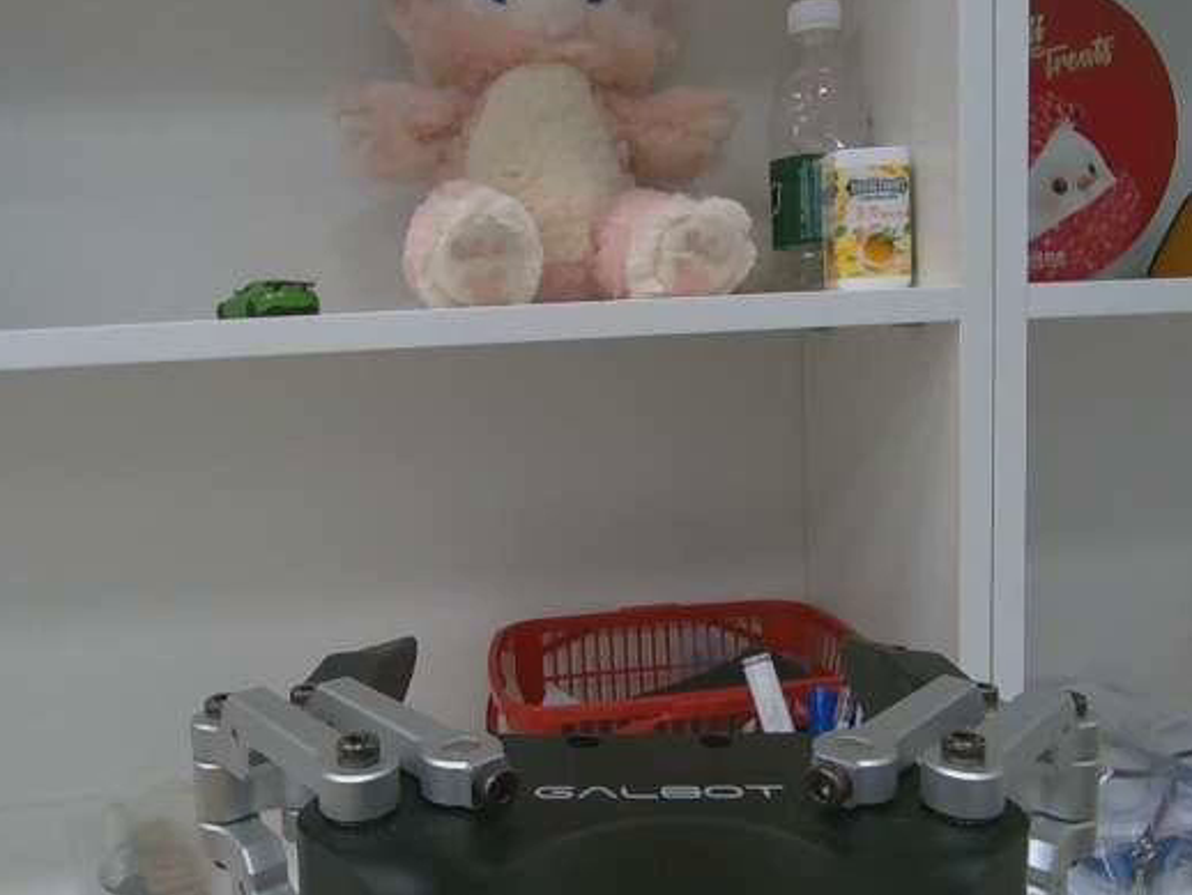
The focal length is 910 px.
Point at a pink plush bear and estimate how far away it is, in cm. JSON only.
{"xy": [537, 125], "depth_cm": 55.5}
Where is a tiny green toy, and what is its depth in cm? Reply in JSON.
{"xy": [261, 297], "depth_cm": 50.5}
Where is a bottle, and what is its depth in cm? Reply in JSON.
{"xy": [818, 106], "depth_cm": 55.2}
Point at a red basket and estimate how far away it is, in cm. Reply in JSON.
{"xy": [608, 659], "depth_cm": 71.3}
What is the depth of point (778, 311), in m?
0.462
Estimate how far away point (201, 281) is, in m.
0.657
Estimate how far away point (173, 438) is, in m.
0.668
